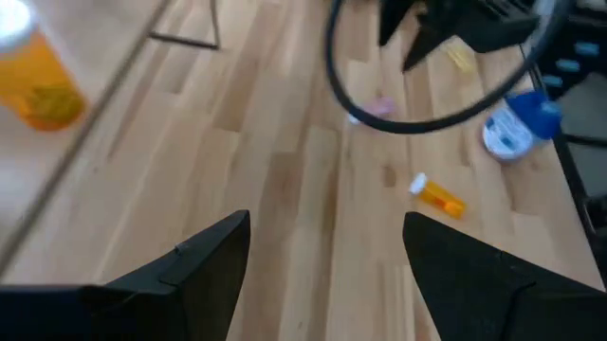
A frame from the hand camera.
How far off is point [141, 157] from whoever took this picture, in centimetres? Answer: ~36.3 centimeters.
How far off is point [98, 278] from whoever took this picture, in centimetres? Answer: ~29.5 centimeters.
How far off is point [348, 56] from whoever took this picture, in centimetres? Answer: ~49.5 centimeters.
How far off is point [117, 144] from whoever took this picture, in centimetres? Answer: ~36.7 centimeters.
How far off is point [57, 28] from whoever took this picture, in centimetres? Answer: ~24.4 centimeters.
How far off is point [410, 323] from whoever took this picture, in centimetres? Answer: ~31.4 centimeters.
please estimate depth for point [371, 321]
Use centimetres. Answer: ~31.0 centimeters.
